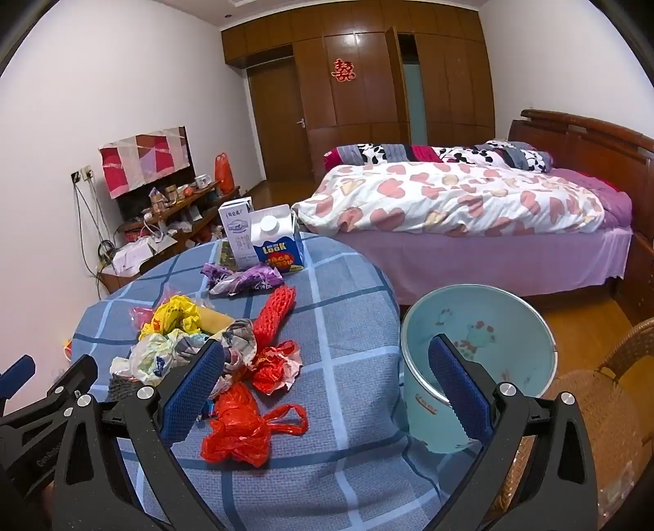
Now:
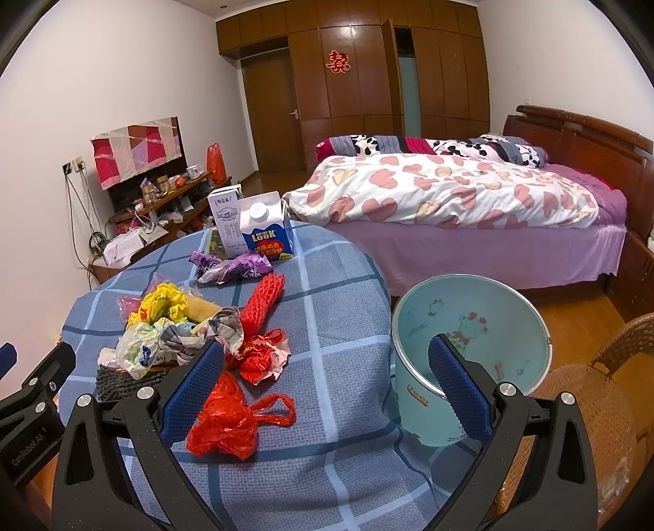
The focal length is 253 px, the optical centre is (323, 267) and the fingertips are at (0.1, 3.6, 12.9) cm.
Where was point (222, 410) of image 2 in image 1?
[238, 420]
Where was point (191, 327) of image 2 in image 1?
[204, 338]
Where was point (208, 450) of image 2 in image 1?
[223, 458]
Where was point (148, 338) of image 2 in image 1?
[162, 349]
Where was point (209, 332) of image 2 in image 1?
[222, 343]
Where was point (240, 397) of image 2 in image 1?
[253, 407]
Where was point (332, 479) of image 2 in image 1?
[343, 485]
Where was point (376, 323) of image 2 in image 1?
[386, 334]
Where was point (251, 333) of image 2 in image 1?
[264, 344]
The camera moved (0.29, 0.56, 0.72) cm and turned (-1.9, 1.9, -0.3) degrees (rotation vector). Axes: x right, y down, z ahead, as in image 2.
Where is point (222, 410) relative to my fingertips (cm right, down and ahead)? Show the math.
In image 1: (238, 420)
Lens distortion: too large to triangulate
Depth ≈ 15.8 cm
Right of the camera ≈ -7.6 cm
Down from the camera ≈ 10.8 cm
From the fingertips = (right, down, depth) − fingertips = (-7.6, 10.8, 15.8) − (0.1, 3.6, 12.9) = (-7.7, 7.2, 2.9) cm
Would closing now pinch that exact spot? no
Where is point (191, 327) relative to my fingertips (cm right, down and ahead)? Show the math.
In image 1: (204, 338)
Lens distortion: too large to triangulate
Depth ≈ 24.3 cm
Right of the camera ≈ -14.4 cm
Down from the camera ≈ 6.5 cm
From the fingertips = (right, down, depth) − fingertips = (-14.4, 6.5, 24.3) − (0.1, 3.6, 12.9) = (-14.5, 2.9, 11.4) cm
Would closing now pinch that exact spot? no
